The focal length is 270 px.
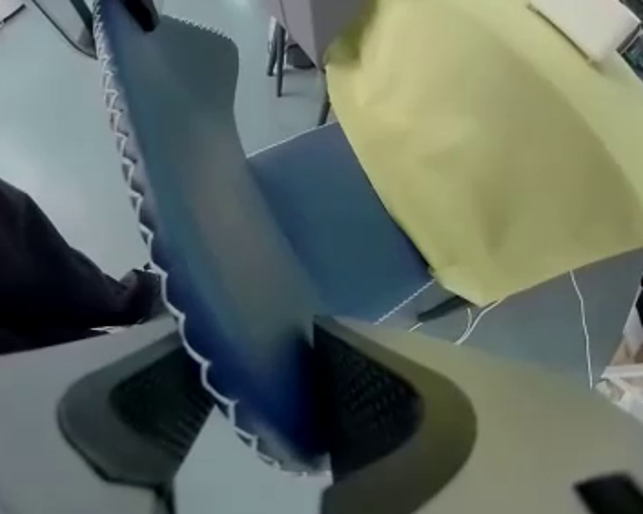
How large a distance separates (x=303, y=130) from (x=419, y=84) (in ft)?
2.19

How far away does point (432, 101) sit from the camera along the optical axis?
0.44 metres

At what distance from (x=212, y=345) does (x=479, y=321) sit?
45.14 inches

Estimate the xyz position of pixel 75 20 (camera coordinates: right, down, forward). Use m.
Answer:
(-0.129, -0.119, 0.073)

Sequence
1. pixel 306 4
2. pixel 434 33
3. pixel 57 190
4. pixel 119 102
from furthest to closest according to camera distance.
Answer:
pixel 57 190 → pixel 306 4 → pixel 434 33 → pixel 119 102

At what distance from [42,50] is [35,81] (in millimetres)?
370

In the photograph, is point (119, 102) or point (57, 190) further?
point (57, 190)

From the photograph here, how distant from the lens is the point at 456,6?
0.971 feet

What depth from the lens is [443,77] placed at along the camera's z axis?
1.309ft

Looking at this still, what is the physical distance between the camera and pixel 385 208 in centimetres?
53.6

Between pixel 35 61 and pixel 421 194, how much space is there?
2.25 metres

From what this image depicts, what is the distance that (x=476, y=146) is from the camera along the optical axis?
43.3cm

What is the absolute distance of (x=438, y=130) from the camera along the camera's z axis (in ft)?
1.54

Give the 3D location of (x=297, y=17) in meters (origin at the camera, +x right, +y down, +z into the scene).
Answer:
(-0.036, -0.553, 0.483)

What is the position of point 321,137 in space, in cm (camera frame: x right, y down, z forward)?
(0.5, -25.1, 54.7)

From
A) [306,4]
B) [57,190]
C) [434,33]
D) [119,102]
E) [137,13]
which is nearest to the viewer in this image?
[119,102]

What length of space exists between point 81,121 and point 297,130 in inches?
40.97

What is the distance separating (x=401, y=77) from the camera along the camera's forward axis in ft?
1.51

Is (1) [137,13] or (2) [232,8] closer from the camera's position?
(1) [137,13]

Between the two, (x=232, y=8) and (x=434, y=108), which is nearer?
(x=434, y=108)

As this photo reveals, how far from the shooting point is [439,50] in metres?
0.37

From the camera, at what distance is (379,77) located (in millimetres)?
492

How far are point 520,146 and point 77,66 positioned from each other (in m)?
1.97
